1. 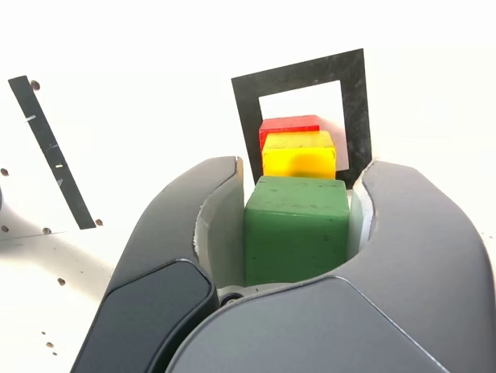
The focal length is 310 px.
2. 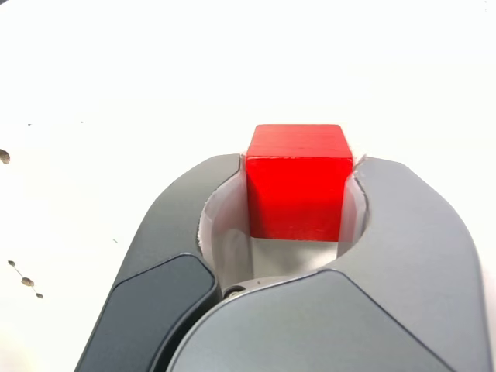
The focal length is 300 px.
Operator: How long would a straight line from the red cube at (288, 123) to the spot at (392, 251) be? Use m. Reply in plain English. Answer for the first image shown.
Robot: The distance from the red cube at (288, 123) to the spot at (392, 251) is 0.167 m.
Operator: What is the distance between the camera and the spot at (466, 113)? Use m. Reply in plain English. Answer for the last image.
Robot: The spot at (466, 113) lies at roughly 0.134 m from the camera.
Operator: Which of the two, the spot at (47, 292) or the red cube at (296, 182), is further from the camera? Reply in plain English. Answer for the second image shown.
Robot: In terms of distance to the camera, between the spot at (47, 292) and the red cube at (296, 182) the larger belongs to the spot at (47, 292).
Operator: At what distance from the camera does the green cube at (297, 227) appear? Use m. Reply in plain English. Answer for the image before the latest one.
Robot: The distance between the lens and the green cube at (297, 227) is 0.112 m.
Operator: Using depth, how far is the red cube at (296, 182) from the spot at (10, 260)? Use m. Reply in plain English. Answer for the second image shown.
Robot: The red cube at (296, 182) and the spot at (10, 260) sit about 0.248 m from each other.
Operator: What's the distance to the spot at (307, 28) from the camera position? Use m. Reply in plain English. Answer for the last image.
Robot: Judging by eye, the spot at (307, 28) is 0.127 m from the camera.
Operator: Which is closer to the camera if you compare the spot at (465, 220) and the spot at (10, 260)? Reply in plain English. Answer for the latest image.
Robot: Looking at the spot at (465, 220) and the spot at (10, 260), the camera sits closer to the spot at (465, 220).
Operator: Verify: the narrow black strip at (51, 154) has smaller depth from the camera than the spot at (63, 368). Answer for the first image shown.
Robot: Yes
